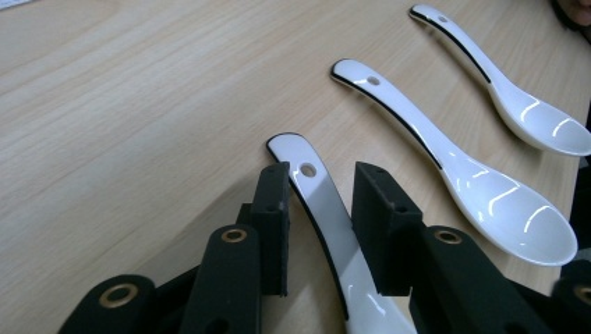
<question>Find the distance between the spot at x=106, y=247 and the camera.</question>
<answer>8.6 cm</answer>
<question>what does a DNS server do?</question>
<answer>It translates domain names into IP addresses so computers can find each other on a network.</answer>
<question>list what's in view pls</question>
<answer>Three white spoons with dark edging, a light wood-grain tabletop, black gripper jaws, and a bit of a person's face at the top right corner.</answer>
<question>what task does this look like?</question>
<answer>Picking up a spoon</answer>
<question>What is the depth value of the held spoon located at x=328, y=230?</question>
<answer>10.8 cm</answer>
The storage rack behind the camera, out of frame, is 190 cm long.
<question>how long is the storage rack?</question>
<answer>The storage rack is 190 cm long.</answer>
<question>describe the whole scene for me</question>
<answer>Three glossy white spoons with dark trim and a hole in each handle are laid out diagonally on a light wood-grain table. Black gripper jaws are positioned on either side of the nearest spoon's handle. Part of a person's face is just visible at the top right corner.</answer>
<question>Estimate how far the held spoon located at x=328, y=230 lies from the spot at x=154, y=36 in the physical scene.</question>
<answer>10.0 cm</answer>
